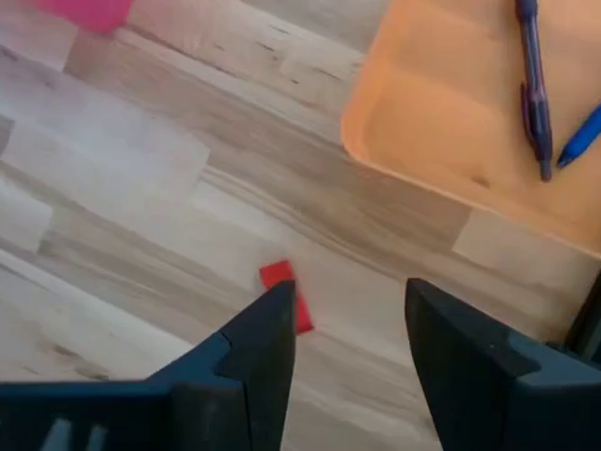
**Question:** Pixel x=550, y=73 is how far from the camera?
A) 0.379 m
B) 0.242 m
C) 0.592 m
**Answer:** B

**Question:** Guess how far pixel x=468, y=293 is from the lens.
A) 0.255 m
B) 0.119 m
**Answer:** A

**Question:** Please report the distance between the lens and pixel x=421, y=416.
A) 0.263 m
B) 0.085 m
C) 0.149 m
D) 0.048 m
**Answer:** A

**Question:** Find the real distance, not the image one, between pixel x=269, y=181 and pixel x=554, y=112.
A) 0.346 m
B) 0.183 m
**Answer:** B

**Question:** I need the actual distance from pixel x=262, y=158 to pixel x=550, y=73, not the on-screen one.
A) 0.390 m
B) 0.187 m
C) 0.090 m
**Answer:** B

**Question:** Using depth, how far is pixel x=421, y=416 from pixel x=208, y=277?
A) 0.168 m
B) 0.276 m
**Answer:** A

